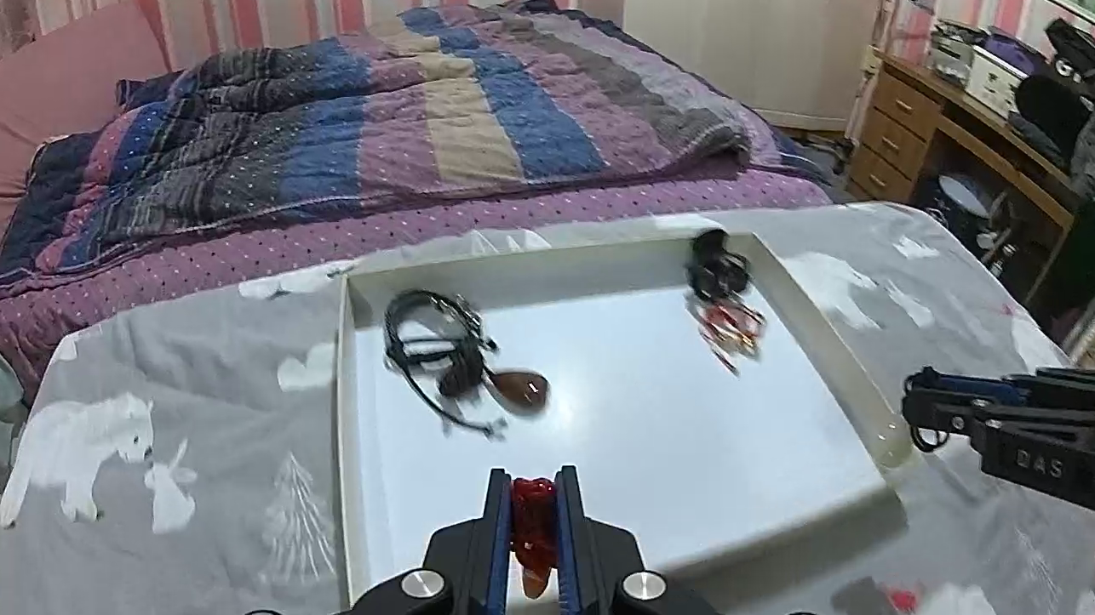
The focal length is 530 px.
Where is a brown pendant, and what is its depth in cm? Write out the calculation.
Position in the image: (519, 387)
Endpoints: (491, 386), (548, 394)
Size in the image = √((548 - 491)² + (394 - 386)²) = 58 px
Actual size ≈ 3.5 cm
Distance = focal length × actual size / size in the image = 530 × 3.5 / 58 = 32.0 cm
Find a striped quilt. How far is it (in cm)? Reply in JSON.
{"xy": [448, 103], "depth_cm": 121.3}
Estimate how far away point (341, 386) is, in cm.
28.9
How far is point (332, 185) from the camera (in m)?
0.938
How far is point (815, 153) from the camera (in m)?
2.470
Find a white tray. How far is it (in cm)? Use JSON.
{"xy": [713, 464], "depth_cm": 29.5}
